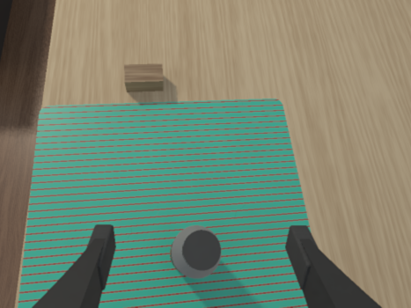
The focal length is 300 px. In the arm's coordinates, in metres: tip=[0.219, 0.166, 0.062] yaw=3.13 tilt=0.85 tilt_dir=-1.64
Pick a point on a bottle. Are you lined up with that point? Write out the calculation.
Bottle: at (196, 252)
Where the gripper would land if lowered straight down: (188, 244)
Offset right in the image ~ 0.006 m
Offset up in the image ~ -0.006 m
Image right, in the arm's axes = (cos(yaw), sin(yaw)) = (cos(3.13), sin(3.13)) = (-1.000, 0.012)
Image up, in the arm's axes = (-sin(yaw), cos(yaw)) = (-0.012, -1.000)
Move = offset right * image right + offset up * image up = 0.006 * (-1.000, 0.012) + (-0.006) * (-0.012, -1.000) = (-0.006, 0.006) m
Goal = tip + move = (0.219, 0.166) + (-0.006, 0.006) = (0.213, 0.172) m
Distance to move = sqrt((-0.006)**2 + 0.006**2) = 0.008 m
Lined up (within 0.02 m)? 0.008 < 0.02, so yes
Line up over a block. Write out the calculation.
Block: at (144, 78)
Where the gripper would land if lowered straight down: (188, 244)
Offset right in the image ~ -0.054 m
Offset up in the image ~ 0.218 m
Image right, in the arm's axes = (cos(yaw), sin(yaw)) = (cos(3.13), sin(3.13)) = (-1.000, 0.012)
Image up, in the arm's axes = (-sin(yaw), cos(yaw)) = (-0.012, -1.000)
Move = offset right * image right + offset up * image up = -0.054 * (-1.000, 0.012) + 0.218 * (-0.012, -1.000) = (0.051, -0.219) m
Goal = tip + move = (0.219, 0.166) + (0.051, -0.219) = (0.270, -0.053) m
Distance to move = sqrt(0.051**2 + (-0.219)**2) = 0.225 m
Lined up before the move (within 0.02 m)? 0.225 >= 0.02, so no
